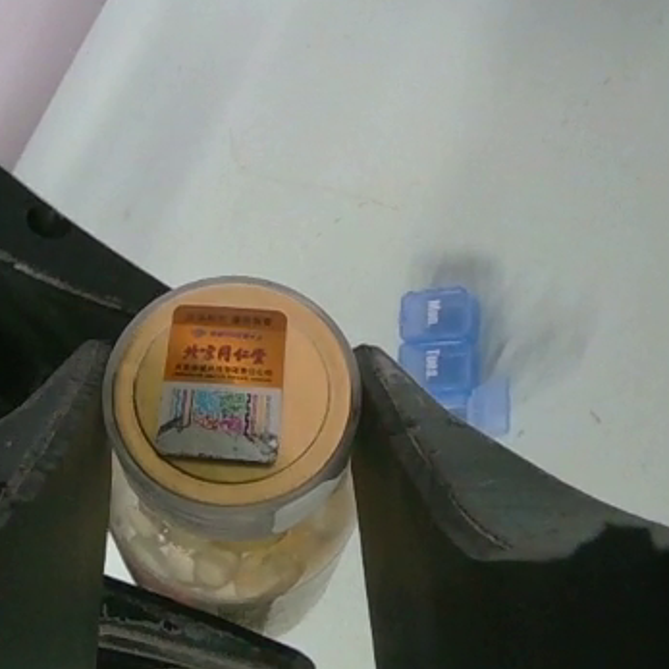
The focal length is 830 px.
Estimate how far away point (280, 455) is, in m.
0.12
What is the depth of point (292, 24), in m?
0.62
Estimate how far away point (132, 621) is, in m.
0.15
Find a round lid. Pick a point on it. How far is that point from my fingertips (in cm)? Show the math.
Where the fingertips would meet: pixel (239, 363), depth ≈ 14.9 cm
Round lid: pixel (232, 378), depth ≈ 12.3 cm
Forward = object depth − fingertip depth = 12.3 − 14.9 = -2.6 cm
Right of the fingertips ≈ -0.1 cm
Down from the fingertips ≈ -0.1 cm
Straight-line distance = √(forward² + right² + down²) = √((-2.6)² + (-0.1)² + (-0.1)²) = 2.6 cm
